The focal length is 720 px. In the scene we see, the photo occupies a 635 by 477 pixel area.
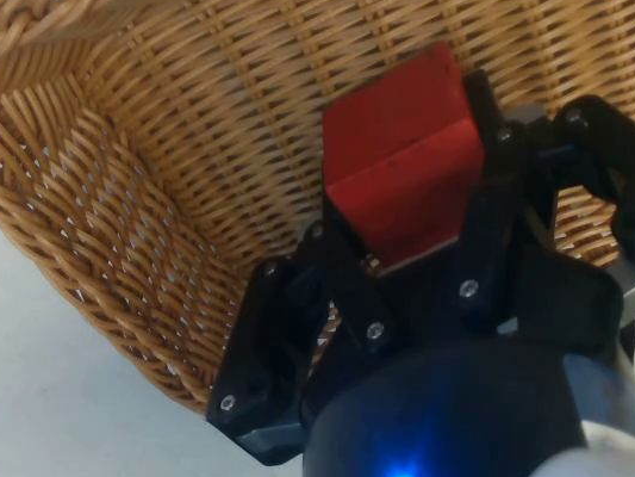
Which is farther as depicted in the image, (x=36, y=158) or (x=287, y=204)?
(x=287, y=204)

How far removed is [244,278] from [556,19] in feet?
0.544

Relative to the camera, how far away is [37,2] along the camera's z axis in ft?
0.659

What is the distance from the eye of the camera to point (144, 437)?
1.387 feet

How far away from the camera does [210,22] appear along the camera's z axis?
25.1 cm

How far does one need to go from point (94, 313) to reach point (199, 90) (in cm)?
9.0

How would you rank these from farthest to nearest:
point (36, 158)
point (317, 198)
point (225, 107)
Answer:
point (317, 198) → point (225, 107) → point (36, 158)

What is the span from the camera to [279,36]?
0.836 ft

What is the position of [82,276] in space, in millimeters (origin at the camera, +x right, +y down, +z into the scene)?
(-82, 13, 255)

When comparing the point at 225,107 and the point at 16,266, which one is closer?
the point at 225,107

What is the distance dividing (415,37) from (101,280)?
0.141 m

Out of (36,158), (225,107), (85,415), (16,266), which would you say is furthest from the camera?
(85,415)

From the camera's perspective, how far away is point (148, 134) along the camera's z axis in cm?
28.0

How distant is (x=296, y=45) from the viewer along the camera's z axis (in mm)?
256

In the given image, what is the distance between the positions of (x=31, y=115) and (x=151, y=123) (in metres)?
0.046

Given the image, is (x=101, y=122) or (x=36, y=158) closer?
(x=36, y=158)

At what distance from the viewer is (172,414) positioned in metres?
0.410

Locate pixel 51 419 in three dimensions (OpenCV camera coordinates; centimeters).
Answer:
(-14.8, 10.1, 40.8)

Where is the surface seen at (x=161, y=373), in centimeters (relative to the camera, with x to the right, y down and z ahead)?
(-6.1, 5.3, 28.7)

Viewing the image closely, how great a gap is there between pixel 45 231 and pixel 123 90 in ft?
0.197

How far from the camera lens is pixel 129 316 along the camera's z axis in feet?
0.885

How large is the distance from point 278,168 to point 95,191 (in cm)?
7.0

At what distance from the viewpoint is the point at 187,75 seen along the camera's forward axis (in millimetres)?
264
